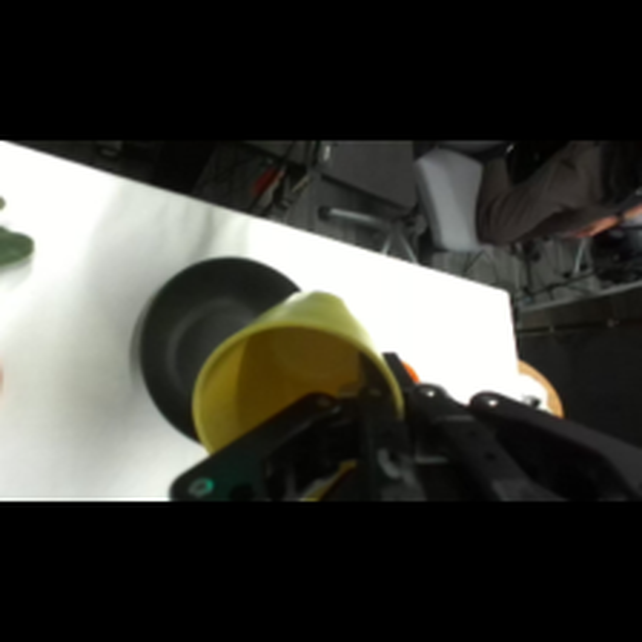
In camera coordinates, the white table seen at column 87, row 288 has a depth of 0.308 m.
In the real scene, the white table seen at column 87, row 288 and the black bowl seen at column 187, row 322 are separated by 0.089 m, point to point.
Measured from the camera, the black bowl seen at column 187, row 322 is 0.339 m away.
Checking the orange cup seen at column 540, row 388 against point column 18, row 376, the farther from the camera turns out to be the orange cup seen at column 540, row 388.
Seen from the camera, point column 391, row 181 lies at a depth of 0.481 m.
